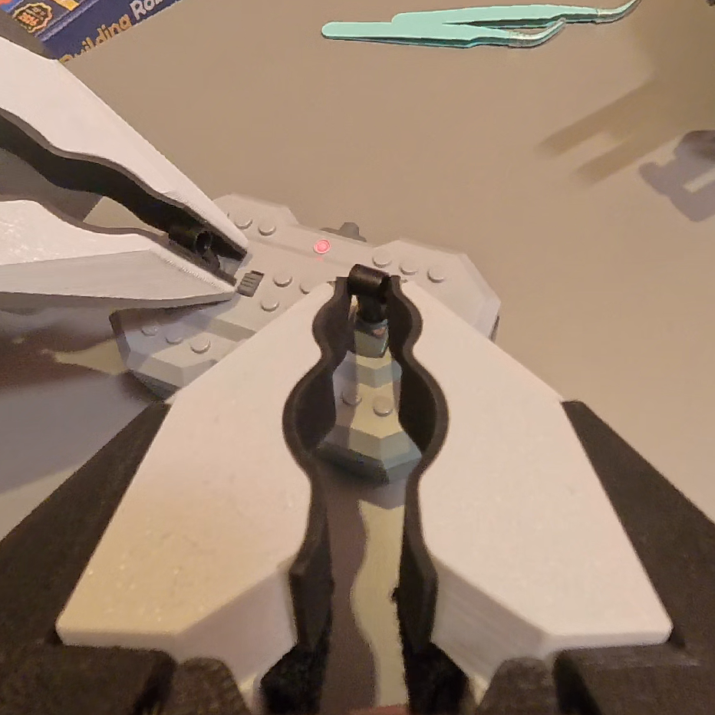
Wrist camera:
### Let me check the distance from the surface at (149, 84) to the surface at (640, 471). Tell me briefly.
They're about 26.2 cm apart.

### Distance from camera to the surface at (237, 277) minus distance to the surface at (600, 488): what is it? Tell me briefly.
Around 8.8 cm, I think.

### Find the distance between the surface at (640, 471) and the camera. Tell me briefly.
It's roughly 8.3 cm from the lens.

